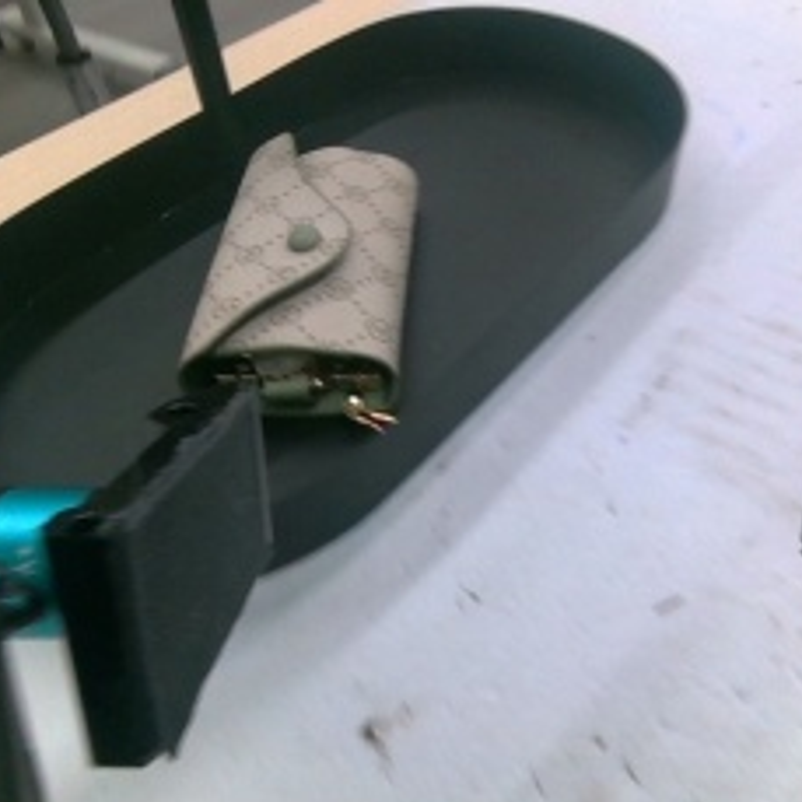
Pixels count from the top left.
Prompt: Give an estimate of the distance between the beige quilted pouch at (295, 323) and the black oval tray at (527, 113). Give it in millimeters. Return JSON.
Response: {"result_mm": 172}

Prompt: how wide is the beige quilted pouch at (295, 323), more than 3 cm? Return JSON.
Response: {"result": true}

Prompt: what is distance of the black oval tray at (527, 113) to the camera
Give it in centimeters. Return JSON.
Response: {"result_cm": 32.9}

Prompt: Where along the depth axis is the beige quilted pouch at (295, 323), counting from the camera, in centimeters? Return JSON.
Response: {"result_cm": 21.6}

